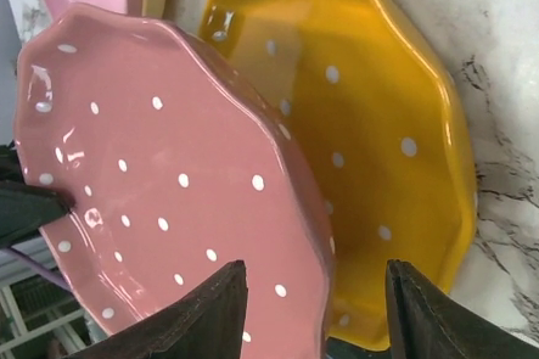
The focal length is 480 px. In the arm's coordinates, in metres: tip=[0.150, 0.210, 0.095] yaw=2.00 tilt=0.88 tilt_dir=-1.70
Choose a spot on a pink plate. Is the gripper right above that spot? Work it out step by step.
Pink plate: pixel (185, 177)
Going straight down, the gripper lands at: (452, 199)
Gap right in the picture ≈ -0.088 m
Gap up in the picture ≈ 0.006 m
Picture right, in the arm's axes = (cos(yaw), sin(yaw)) = (cos(2.00), sin(2.00)) = (-0.416, 0.909)
Picture up, in the arm's axes = (-sin(yaw), cos(yaw)) = (-0.909, -0.416)
Move = gap right × picture right + gap up × picture up = -0.088 × (-0.416, 0.909) + 0.006 × (-0.909, -0.416) = (0.031, -0.082) m
New position = tip + move = (0.150, 0.210) + (0.031, -0.082) = (0.181, 0.128) m
Length of the move = √(0.031² + (-0.082)²) = 0.088 m
Lined up (within 0.02 m)? 0.088 ≥ 0.02, so no
